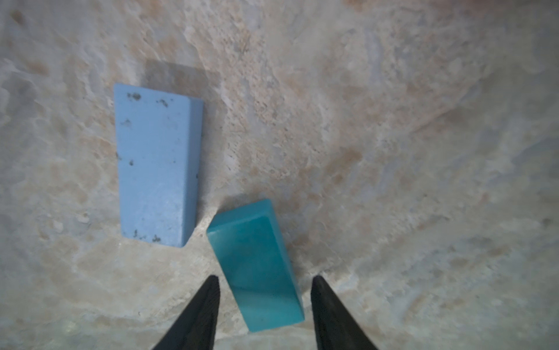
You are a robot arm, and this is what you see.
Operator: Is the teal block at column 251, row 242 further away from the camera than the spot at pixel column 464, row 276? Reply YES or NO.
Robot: NO.
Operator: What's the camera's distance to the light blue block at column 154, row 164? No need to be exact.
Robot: ~0.08m.
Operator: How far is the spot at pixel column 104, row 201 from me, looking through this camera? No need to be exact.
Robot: ~0.10m.
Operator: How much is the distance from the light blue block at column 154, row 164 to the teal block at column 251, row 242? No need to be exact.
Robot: ~0.05m.
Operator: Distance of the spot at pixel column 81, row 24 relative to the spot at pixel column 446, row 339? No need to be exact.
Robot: ~0.24m.
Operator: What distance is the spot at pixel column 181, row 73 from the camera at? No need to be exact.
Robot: ~0.08m.
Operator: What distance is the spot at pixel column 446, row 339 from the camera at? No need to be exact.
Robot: ~0.12m.
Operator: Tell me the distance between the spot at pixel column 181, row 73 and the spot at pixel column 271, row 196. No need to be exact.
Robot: ~0.06m.
